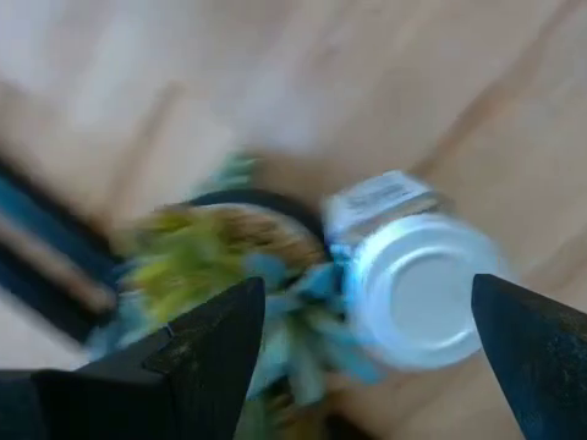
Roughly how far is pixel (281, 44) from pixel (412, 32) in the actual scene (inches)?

about 2.5 in

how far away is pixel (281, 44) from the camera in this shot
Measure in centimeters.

about 20.0 cm

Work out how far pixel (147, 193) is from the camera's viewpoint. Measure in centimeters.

about 24.5 cm

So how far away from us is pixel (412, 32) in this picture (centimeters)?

about 18.3 cm

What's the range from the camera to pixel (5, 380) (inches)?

about 1.5 in

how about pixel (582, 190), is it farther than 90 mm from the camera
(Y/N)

Y

